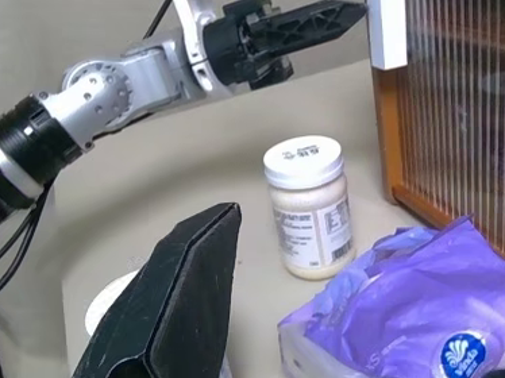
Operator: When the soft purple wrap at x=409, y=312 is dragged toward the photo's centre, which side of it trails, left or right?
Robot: right
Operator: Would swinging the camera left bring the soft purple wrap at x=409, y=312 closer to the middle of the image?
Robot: no
